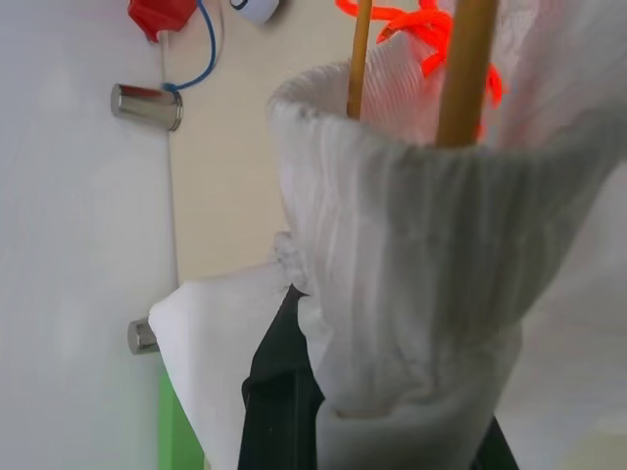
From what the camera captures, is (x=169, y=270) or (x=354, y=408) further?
(x=169, y=270)

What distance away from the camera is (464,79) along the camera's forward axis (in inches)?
2.58

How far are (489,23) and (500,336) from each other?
0.055 meters

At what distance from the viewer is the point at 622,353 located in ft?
0.629

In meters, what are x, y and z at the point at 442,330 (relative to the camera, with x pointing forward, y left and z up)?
(0.067, -0.022, -0.016)

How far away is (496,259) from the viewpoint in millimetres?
69

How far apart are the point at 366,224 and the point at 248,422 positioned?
4.0 cm

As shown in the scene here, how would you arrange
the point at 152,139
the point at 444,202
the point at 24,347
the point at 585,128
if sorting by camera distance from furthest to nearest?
the point at 152,139, the point at 24,347, the point at 585,128, the point at 444,202

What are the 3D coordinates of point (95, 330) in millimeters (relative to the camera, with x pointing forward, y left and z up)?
(517, 294, -127)

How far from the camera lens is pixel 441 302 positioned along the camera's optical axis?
0.067 metres

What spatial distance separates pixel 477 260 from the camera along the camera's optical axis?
6.8cm

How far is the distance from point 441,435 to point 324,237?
4.0 centimetres

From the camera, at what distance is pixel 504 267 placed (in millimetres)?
70

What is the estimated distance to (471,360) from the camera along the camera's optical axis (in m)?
0.067

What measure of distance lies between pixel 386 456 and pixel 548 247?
4.9 centimetres

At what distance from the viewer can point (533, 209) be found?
7.0cm

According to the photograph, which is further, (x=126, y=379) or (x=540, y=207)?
(x=126, y=379)

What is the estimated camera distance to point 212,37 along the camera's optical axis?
497mm

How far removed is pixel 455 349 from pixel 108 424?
0.574 metres

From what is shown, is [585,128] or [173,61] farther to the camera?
[173,61]

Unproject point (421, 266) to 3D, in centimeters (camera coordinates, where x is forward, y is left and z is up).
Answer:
(6.6, -1.9, -0.5)

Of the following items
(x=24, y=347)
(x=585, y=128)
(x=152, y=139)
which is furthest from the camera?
(x=152, y=139)
